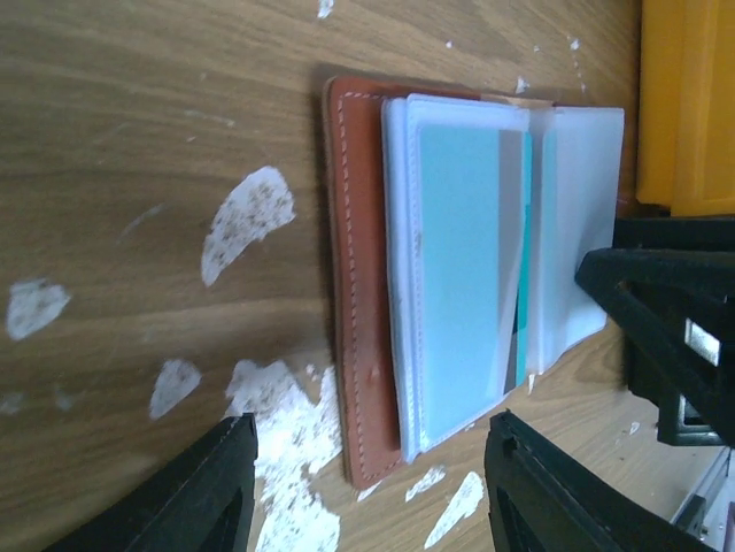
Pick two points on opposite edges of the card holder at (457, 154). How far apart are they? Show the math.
Actual span ~ 9.3 cm
Edge pixels: (455, 99), (465, 424)
Span in the image = sqrt((465 - 455)**2 + (424 - 99)**2) = 325 px
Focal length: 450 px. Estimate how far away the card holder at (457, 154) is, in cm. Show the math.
Depth = focal length * actual span / span in the image = 450 * 9.3 / 325 = 12.9 cm
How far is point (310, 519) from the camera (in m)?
0.114
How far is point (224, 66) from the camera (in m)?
0.085
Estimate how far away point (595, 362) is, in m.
0.235
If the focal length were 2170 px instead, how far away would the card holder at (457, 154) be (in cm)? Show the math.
Depth = focal length * actual span / span in the image = 2170 * 9.3 / 325 = 62.1 cm
